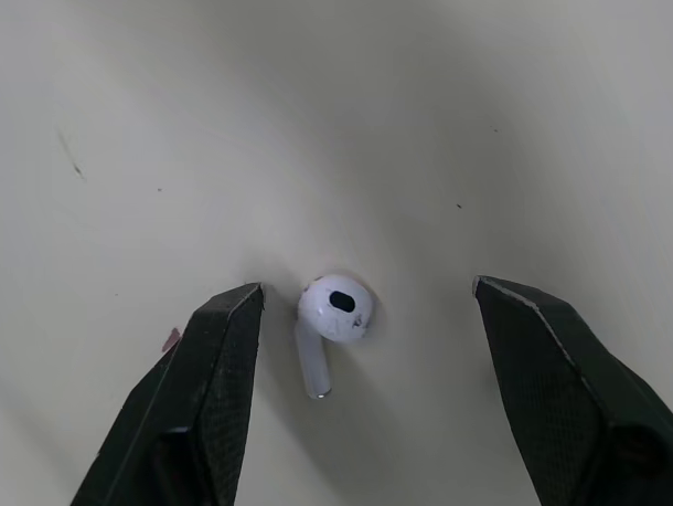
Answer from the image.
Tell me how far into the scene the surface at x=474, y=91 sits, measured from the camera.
0.099 m.
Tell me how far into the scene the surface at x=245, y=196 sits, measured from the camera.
0.101 m.
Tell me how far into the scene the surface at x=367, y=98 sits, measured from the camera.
0.099 m.
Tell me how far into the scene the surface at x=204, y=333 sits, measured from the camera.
0.082 m.
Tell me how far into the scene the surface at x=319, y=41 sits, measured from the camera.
0.097 m.
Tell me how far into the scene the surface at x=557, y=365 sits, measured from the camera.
0.067 m.
